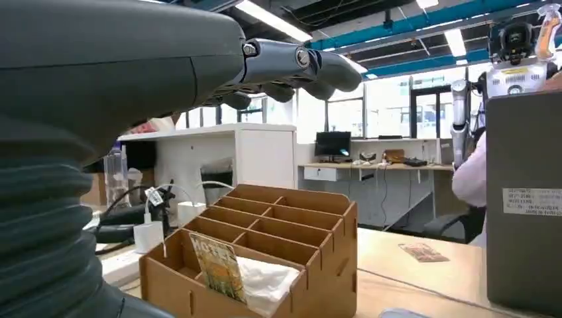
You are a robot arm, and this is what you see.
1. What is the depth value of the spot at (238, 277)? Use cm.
Roughly 22.9 cm.
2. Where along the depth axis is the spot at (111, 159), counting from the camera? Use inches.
I'd say 33.8 in.
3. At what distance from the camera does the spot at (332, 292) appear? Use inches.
It's 11.5 in away.
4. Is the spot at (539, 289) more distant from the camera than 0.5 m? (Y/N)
N.
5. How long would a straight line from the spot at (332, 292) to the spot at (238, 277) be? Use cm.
About 11.4 cm.
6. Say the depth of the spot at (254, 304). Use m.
I'd say 0.242 m.
